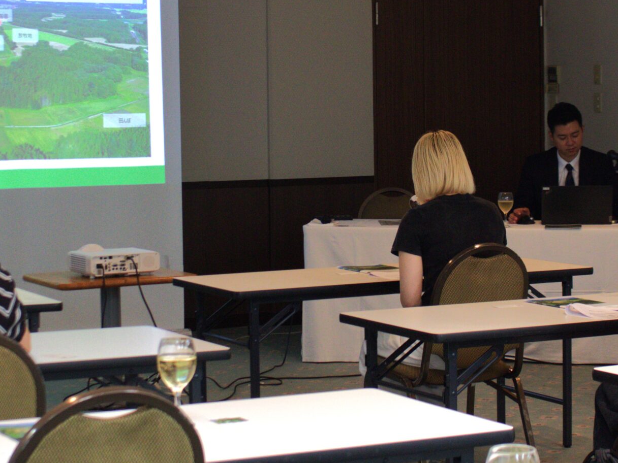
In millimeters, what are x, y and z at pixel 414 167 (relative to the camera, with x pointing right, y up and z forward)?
(413, 250, 5019)

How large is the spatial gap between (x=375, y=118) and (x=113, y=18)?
8.04 ft

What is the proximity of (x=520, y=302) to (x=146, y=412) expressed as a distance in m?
2.62

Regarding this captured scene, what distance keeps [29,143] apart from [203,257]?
174cm

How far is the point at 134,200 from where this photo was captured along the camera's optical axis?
26.2 feet

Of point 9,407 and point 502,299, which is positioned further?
point 502,299

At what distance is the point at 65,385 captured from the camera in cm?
709

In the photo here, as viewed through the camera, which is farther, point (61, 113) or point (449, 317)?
point (61, 113)

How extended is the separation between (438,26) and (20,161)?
355cm

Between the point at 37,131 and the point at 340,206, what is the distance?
252cm

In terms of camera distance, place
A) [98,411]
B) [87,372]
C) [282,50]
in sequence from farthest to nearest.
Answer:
1. [282,50]
2. [87,372]
3. [98,411]

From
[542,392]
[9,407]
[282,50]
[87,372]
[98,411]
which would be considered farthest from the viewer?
[282,50]

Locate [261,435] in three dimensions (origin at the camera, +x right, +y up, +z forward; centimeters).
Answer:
(-9, -41, 264)

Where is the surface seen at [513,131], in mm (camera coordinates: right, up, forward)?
(1610, 785, 10059)

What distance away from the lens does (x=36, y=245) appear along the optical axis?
7.81m

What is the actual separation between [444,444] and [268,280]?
2.63 metres

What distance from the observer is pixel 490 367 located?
4.92 metres

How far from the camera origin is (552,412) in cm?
619

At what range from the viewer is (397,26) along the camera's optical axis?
9.55 metres

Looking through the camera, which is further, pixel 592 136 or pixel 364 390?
pixel 592 136

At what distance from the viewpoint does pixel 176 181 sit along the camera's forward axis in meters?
8.06

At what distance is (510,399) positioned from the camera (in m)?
6.43

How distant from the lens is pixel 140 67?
7910 mm
